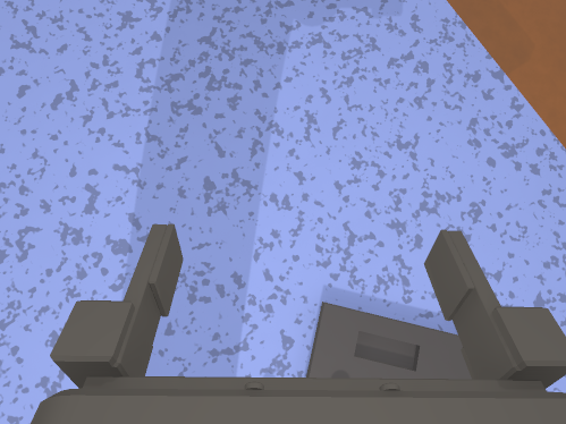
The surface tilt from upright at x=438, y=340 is 90 degrees.
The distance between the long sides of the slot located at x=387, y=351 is 18 mm.
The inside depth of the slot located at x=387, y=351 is 6 mm.
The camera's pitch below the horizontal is 80 degrees.
